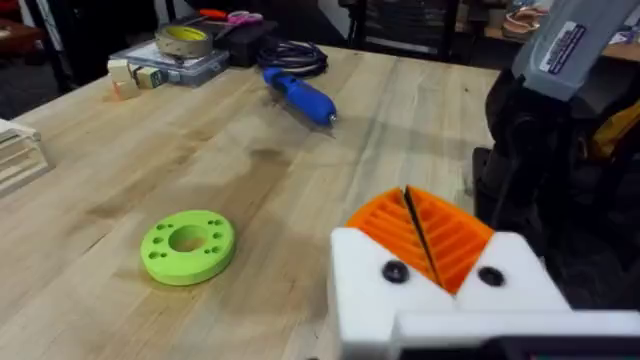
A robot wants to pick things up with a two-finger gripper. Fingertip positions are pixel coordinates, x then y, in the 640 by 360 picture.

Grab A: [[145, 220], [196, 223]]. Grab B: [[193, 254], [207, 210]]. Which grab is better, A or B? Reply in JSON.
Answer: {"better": "B", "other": "finger_hits_object"}

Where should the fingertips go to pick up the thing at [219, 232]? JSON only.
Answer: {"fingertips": [[138, 294], [194, 245]]}

